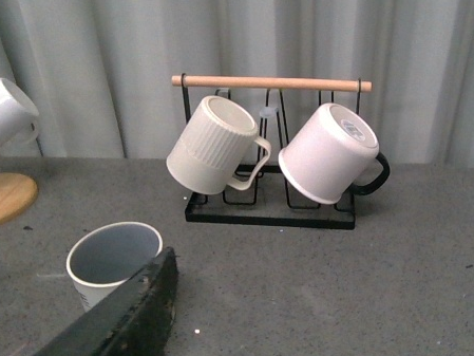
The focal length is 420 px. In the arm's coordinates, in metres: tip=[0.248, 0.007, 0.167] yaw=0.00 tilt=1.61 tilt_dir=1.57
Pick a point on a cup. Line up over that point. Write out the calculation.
Cup: at (219, 134)
Going straight down, the gripper lands: below the image
Offset right in the image ≈ -0.092 m
Offset up in the image ≈ 0.356 m
Image right, in the arm's axes = (cos(yaw), sin(yaw)) = (cos(0.00), sin(0.00)) = (1.000, 0.000)
Image up, in the arm's axes = (-sin(yaw), cos(yaw)) = (0.000, 1.000)
Move = offset right × image right + offset up × image up = -0.092 × (1.000, 0.000) + 0.356 × (0.000, 1.000) = (-0.092, 0.356) m
Target = tip + move = (0.248, 0.007) + (-0.092, 0.356) = (0.156, 0.363) m
Distance to move = √((-0.092)² + 0.356²) = 0.368 m
Lined up to begin with (within 0.02 m)? 0.368 ≥ 0.02, so no
